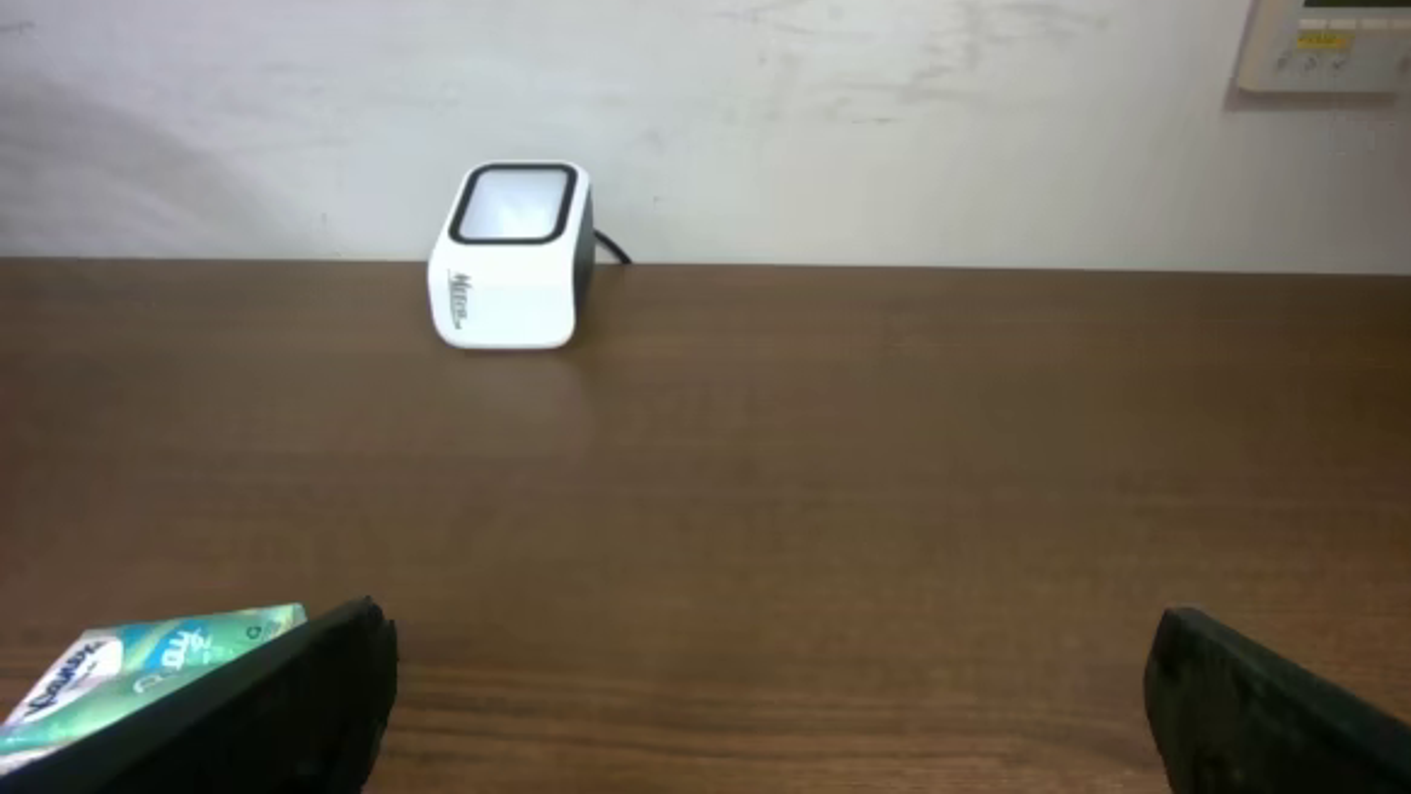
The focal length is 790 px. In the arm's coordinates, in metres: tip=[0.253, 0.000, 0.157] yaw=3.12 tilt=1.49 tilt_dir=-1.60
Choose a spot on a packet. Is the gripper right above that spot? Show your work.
Packet: pixel (146, 664)
Going straight down, the gripper lands: below the picture
Gap right in the picture ~ -0.203 m
Gap up in the picture ~ 0.108 m
Picture right, in the arm's axes = (cos(yaw), sin(yaw)) = (cos(3.12), sin(3.12)) = (-1.000, 0.022)
Picture up, in the arm's axes = (-sin(yaw), cos(yaw)) = (-0.022, -1.000)
Move = gap right * picture right + gap up * picture up = -0.203 * (-1.000, 0.022) + 0.108 * (-0.022, -1.000) = (0.201, -0.112) m
Target = tip + move = (0.253, 0.000) + (0.201, -0.112) = (0.454, -0.112) m
Distance to move = sqrt(0.201**2 + (-0.112)**2) = 0.230 m
Lined up (within 0.02 m)? 0.230 >= 0.02, so no
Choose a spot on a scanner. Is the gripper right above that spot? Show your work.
Scanner: pixel (516, 255)
Going straight down, the gripper lands: below the picture
Gap right in the picture ~ -0.153 m
Gap up in the picture ~ 0.382 m
Picture right, in the arm's axes = (cos(yaw), sin(yaw)) = (cos(3.12), sin(3.12)) = (-1.000, 0.022)
Picture up, in the arm's axes = (-sin(yaw), cos(yaw)) = (-0.022, -1.000)
Move = gap right * picture right + gap up * picture up = -0.153 * (-1.000, 0.022) + 0.382 * (-0.022, -1.000) = (0.145, -0.385) m
Target = tip + move = (0.253, 0.000) + (0.145, -0.385) = (0.398, -0.385) m
Distance to move = sqrt(0.145**2 + (-0.385)**2) = 0.411 m
Lined up (within 0.02 m)? 0.411 >= 0.02, so no
